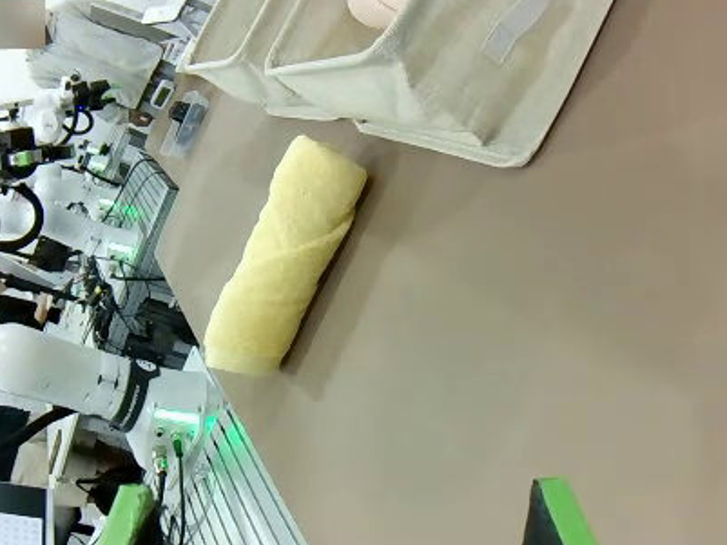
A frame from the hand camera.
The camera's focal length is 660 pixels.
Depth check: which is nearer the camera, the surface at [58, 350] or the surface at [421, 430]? The surface at [421, 430]
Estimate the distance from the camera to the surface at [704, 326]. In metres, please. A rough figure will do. About 0.28 m
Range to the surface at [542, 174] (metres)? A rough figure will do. About 0.41 m
